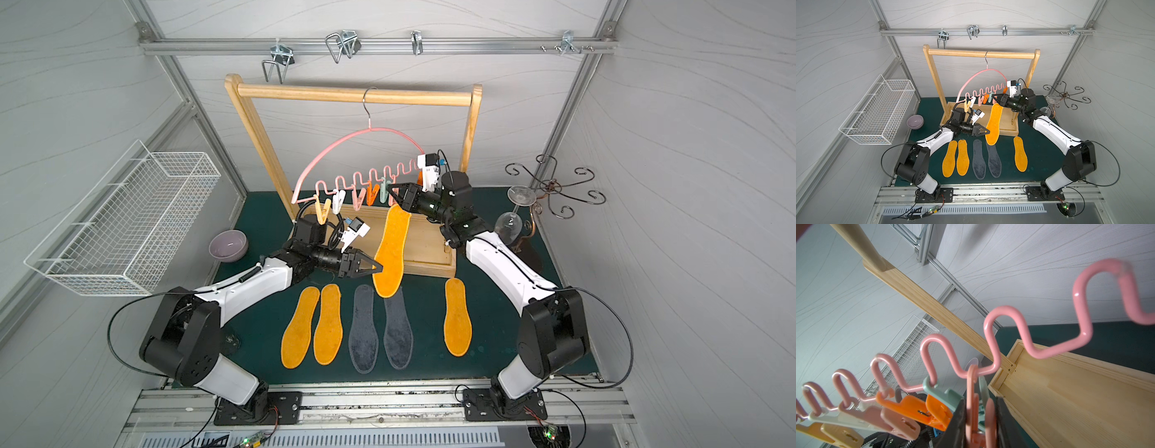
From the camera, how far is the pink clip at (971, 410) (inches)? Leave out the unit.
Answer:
3.3
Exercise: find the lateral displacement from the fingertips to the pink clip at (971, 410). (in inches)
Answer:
left by 0.2
